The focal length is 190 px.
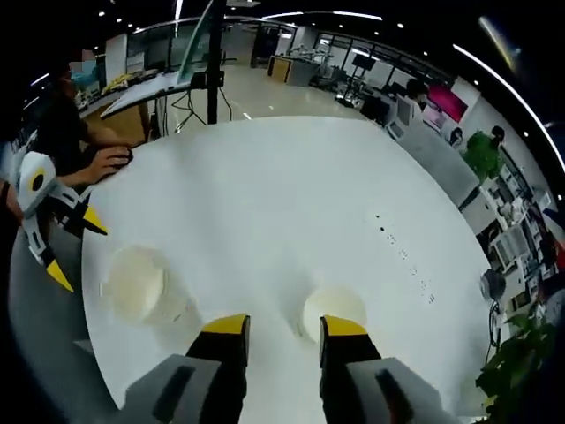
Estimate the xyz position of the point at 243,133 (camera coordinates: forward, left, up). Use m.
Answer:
(0.472, 0.115, 0.260)

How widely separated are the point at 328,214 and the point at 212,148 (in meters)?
0.320

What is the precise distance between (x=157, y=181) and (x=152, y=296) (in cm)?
29.4

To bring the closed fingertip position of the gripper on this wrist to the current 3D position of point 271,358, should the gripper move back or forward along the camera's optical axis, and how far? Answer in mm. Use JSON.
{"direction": "forward", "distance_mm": 70}

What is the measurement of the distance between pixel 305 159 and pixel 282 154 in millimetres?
60

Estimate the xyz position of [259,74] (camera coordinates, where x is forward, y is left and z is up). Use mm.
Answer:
(3756, 666, 4084)

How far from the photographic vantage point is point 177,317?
19.7 centimetres

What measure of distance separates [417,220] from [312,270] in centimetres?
36.9

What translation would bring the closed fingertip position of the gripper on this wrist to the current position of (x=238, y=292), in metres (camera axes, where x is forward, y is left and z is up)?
(0.114, 0.074, -0.039)

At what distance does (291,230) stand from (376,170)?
15.18 inches

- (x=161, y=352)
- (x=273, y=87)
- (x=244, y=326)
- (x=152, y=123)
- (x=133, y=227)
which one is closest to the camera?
(x=244, y=326)

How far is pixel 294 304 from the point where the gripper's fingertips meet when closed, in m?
0.134

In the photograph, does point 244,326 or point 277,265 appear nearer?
point 244,326

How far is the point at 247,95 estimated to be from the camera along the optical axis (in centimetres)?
250.0

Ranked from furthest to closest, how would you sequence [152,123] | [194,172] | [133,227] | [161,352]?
[152,123] → [194,172] → [133,227] → [161,352]

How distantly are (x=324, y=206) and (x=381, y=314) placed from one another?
23.7cm

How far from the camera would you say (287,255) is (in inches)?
11.44

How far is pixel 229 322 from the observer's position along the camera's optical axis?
0.096 meters

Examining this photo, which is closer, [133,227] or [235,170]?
[133,227]

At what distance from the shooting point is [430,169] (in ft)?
2.178

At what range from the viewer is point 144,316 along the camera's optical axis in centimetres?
11.2

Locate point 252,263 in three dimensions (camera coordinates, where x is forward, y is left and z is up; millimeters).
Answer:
(271, 47, -57)

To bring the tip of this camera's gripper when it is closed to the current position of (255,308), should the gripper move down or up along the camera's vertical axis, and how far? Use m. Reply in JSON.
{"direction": "down", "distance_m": 0.059}

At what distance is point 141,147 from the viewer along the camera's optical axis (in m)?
0.374

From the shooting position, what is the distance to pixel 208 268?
0.251 m

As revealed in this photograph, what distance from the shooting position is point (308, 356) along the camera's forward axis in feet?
0.678

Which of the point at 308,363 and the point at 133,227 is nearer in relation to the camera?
the point at 308,363
